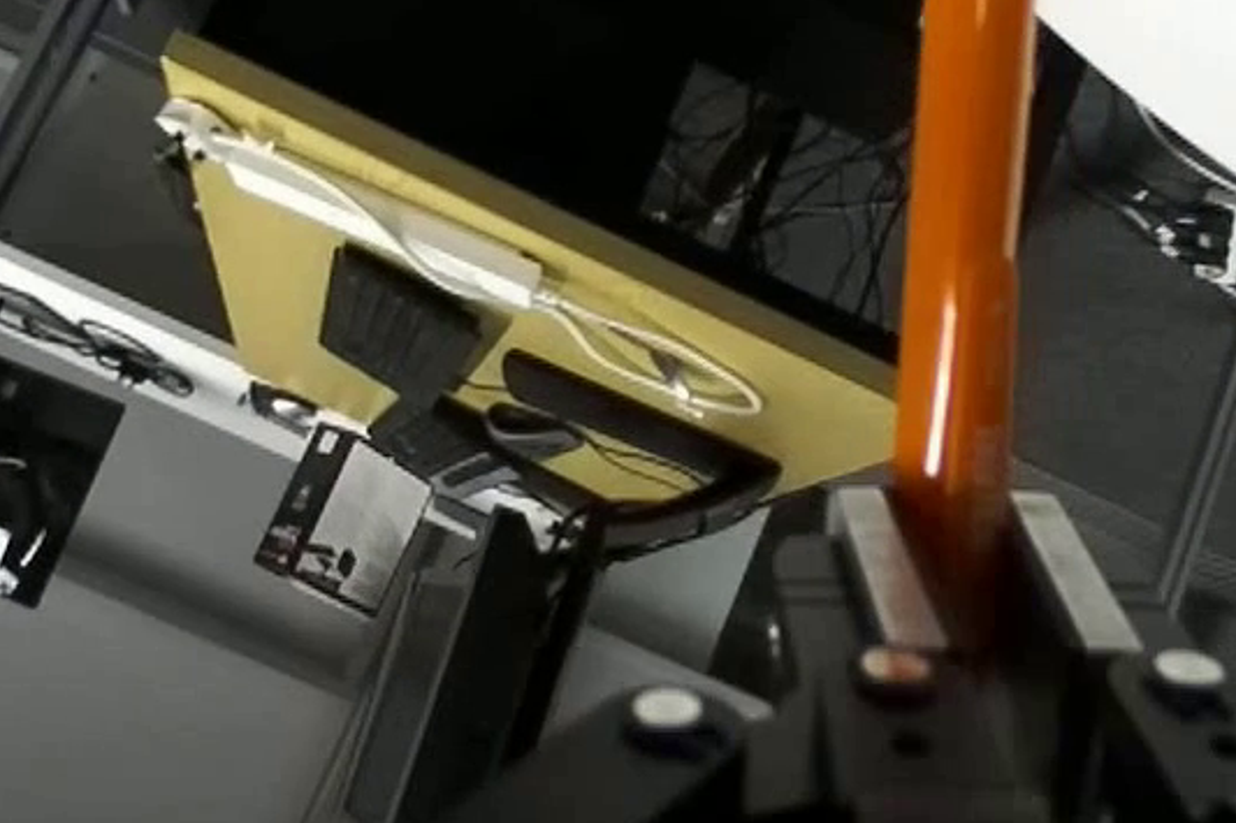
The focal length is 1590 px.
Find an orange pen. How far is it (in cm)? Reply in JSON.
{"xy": [979, 82], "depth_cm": 15.4}
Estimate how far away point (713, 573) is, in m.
3.98
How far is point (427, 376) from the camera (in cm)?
151.8
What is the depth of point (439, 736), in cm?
117.2
